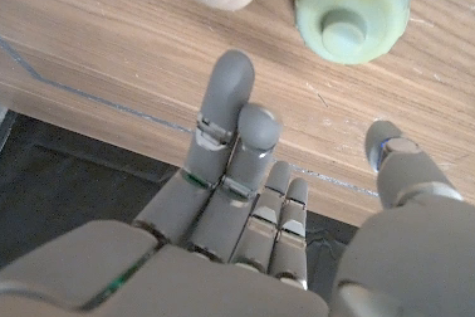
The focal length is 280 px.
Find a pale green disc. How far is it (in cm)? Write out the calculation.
Position in the image: (351, 8)
Edges: (295, 13), (409, 13)
Size in the image = 409 − 295 = 114 px
Physical size ≈ 6.1 cm
Distance = focal length × physical size / size in the image = 280 × 6.1 / 114 = 15.0 cm
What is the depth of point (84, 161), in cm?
63.9
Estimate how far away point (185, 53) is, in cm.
25.7
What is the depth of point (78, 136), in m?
0.642
